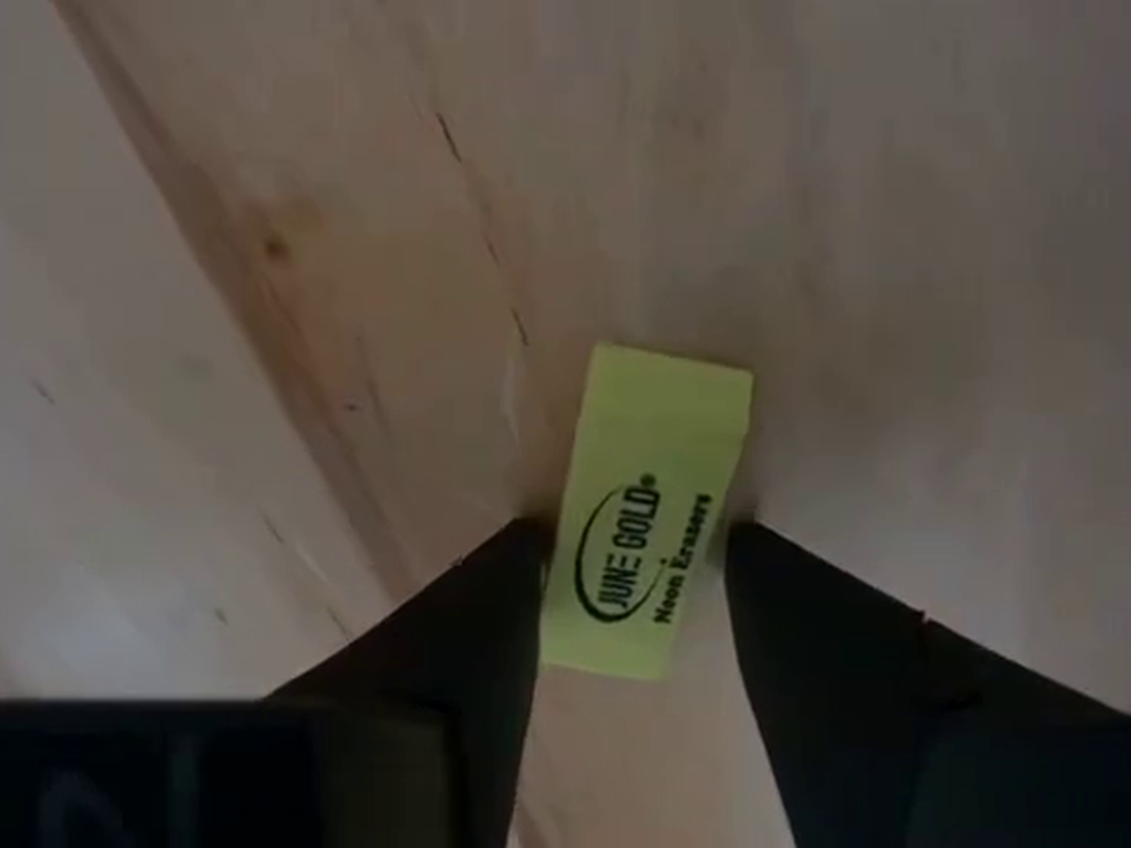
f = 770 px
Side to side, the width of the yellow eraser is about 0.02 m.
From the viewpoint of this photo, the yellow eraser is 0.10 m away.
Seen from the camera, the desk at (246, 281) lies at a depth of 0.09 m.
